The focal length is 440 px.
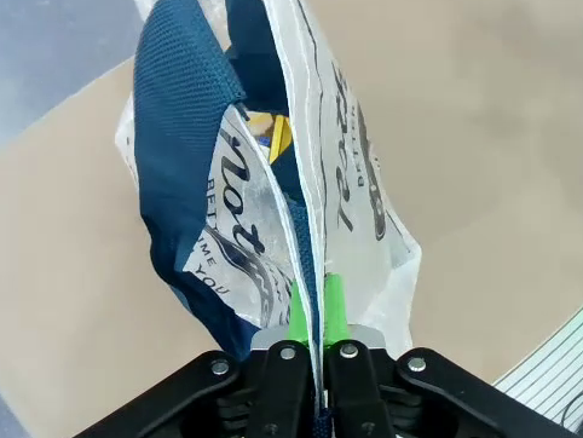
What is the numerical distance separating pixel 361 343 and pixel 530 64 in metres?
0.570

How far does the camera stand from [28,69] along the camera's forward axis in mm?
1304

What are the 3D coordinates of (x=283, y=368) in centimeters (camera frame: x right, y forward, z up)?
(-0.2, 10.4, -3.7)

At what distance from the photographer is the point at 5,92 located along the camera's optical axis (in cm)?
129.9

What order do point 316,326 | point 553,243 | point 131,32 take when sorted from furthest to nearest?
point 131,32, point 553,243, point 316,326

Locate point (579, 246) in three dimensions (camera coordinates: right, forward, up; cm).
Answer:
(41.6, 53.9, -4.4)

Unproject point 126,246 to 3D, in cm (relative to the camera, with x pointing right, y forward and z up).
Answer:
(-19.1, 48.4, -3.2)

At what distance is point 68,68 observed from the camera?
4.336 feet

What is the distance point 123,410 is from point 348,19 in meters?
0.509

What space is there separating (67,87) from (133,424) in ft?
4.993

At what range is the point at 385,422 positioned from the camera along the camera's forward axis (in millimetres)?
84

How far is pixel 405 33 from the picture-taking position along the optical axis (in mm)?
504

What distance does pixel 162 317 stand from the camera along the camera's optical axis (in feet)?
1.611

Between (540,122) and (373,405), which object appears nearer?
(373,405)

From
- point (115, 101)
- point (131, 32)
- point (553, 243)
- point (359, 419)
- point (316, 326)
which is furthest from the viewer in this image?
point (131, 32)

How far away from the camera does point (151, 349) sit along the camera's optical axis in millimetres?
491

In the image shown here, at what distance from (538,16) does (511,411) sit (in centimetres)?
63.3

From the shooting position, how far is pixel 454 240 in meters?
0.519

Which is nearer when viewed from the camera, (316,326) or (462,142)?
(316,326)

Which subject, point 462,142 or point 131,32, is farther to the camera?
point 131,32

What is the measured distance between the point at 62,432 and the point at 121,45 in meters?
1.246

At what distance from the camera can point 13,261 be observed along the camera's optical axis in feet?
1.545

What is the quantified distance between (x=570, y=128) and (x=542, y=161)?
76 millimetres
